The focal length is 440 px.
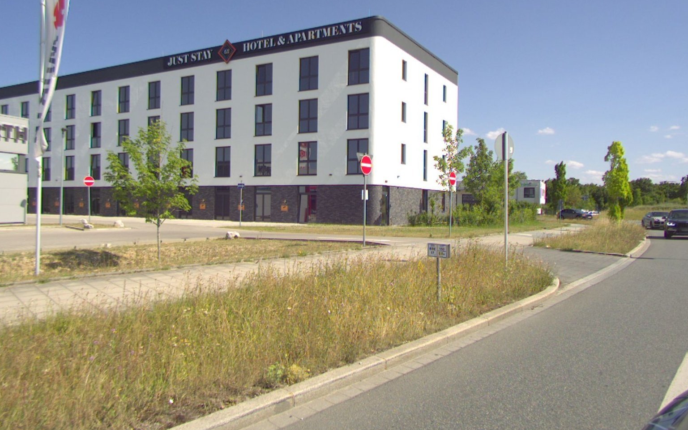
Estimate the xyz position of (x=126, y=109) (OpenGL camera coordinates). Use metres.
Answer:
(-21.38, 9.96, -41.71)

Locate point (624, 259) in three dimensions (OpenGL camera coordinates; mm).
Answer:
(7714, -1168, -13058)

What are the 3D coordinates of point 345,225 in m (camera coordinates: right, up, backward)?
(0.03, -0.64, -28.59)

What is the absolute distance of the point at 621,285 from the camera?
29.4ft

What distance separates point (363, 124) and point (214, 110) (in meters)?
13.6

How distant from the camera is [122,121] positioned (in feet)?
137

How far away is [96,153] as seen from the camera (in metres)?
43.3

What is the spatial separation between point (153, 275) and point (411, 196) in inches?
1178

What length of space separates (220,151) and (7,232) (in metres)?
18.6

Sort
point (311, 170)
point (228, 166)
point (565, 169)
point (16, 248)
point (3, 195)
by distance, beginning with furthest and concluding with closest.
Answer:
point (565, 169) > point (228, 166) > point (311, 170) > point (3, 195) > point (16, 248)

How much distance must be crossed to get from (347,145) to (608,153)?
1792 centimetres

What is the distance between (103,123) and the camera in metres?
42.6

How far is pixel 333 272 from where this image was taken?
25.0 feet

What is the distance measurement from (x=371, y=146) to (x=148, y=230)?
52.4 ft

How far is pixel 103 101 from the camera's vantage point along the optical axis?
42584mm

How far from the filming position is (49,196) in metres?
46.0

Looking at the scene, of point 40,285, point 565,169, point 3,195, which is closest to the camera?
point 40,285

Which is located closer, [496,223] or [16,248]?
[16,248]

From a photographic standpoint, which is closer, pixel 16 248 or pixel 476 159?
pixel 16 248

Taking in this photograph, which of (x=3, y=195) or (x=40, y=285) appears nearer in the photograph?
(x=40, y=285)

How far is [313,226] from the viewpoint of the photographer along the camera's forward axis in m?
27.8

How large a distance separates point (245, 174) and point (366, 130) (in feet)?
35.7

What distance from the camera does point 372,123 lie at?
31779 mm
